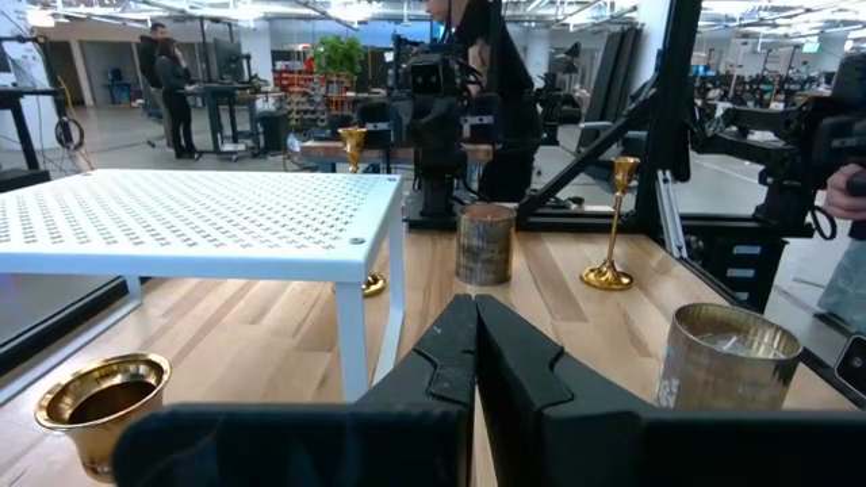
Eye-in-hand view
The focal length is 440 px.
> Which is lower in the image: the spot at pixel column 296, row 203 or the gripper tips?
In the image, the gripper tips appear lower than the spot at pixel column 296, row 203.
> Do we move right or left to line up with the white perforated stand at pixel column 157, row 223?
With respect to the fingers, the white perforated stand at pixel column 157, row 223 is located on the left.
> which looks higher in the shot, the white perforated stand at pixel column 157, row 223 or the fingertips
In the shot, the white perforated stand at pixel column 157, row 223 appears higher than the fingertips.
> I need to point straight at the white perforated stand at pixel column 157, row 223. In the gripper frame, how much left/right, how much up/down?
The in-plane displacement from the gripper axis to the white perforated stand at pixel column 157, row 223 amounts to 20.2 cm to the left and 3.1 cm down.
